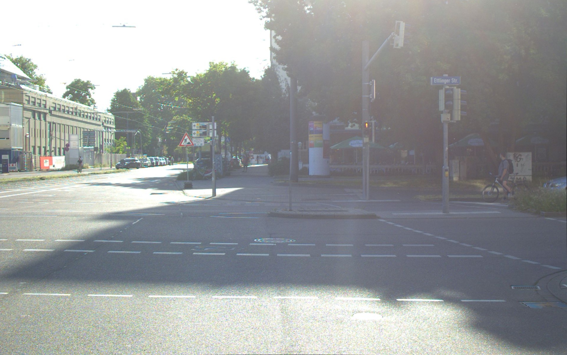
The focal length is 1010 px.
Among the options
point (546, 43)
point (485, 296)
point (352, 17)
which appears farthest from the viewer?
point (352, 17)

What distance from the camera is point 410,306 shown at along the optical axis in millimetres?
11025

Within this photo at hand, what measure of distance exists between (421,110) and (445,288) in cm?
3651

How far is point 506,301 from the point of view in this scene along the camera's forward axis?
11734 mm

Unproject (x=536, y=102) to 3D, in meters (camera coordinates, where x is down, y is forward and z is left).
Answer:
(-3.18, 45.47, -11.45)

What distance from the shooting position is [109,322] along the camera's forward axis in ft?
31.5

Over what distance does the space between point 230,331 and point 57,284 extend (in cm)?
395

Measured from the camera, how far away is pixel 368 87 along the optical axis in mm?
46120

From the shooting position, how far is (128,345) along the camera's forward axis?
861 centimetres

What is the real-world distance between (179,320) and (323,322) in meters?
1.40

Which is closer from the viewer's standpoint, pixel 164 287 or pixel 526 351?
pixel 526 351

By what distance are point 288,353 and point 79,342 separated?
1.85m

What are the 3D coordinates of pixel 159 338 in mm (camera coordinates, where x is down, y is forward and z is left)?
(1430, 8867, 1072)

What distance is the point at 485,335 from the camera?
945 centimetres

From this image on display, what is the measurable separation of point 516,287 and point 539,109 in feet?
105

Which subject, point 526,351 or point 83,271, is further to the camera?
point 83,271

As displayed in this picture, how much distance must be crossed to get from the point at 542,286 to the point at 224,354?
617cm

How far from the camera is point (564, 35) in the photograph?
138 feet

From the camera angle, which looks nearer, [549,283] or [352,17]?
[549,283]

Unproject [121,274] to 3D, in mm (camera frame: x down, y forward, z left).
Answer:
(1337, 13506, 2141)

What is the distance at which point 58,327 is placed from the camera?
30.7ft

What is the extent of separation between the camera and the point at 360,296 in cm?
1188

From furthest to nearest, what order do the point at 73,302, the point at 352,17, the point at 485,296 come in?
1. the point at 352,17
2. the point at 485,296
3. the point at 73,302
